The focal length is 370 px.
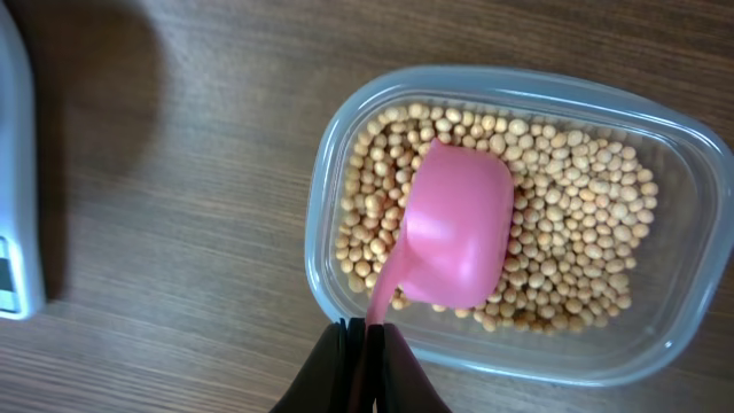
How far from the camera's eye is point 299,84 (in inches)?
8.26

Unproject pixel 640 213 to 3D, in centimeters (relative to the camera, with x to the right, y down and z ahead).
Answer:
(12.4, 0.4, 16.5)

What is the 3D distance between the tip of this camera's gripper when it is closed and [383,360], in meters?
0.022

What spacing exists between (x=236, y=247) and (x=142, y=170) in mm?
74

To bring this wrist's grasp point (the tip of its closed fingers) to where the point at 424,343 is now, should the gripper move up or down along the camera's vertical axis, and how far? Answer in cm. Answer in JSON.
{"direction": "down", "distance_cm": 2.6}

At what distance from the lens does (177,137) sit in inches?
8.74

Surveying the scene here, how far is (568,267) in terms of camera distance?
17.6cm

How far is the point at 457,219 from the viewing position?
0.155 m

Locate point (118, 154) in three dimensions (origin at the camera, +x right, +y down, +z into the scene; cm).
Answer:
(-15.1, -3.2, 22.7)

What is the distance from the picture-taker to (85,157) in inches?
9.03

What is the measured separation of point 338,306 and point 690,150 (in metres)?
0.148

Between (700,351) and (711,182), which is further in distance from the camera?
(700,351)

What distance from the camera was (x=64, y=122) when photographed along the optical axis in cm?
22.6

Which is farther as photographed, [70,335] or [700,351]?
[70,335]

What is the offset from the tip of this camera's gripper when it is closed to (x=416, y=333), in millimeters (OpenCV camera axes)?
(24, 22, 72)

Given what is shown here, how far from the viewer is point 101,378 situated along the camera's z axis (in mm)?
264

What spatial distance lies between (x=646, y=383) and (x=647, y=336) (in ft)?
0.364

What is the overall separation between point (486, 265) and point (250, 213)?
0.465 ft

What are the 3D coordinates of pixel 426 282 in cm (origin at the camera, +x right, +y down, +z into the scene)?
(2.7, 3.3, 16.1)

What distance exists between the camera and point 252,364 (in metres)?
0.251

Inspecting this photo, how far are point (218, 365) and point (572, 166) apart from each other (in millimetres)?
247

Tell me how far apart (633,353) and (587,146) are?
9.0cm

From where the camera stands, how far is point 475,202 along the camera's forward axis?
15.5 centimetres

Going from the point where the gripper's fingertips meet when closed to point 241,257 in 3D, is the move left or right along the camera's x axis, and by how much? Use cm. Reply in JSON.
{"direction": "left", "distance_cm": 7.7}

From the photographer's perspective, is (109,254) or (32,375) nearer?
(109,254)

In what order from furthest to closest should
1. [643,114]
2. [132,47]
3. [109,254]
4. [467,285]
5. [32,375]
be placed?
1. [32,375]
2. [109,254]
3. [132,47]
4. [467,285]
5. [643,114]

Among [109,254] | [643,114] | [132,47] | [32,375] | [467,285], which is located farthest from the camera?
[32,375]
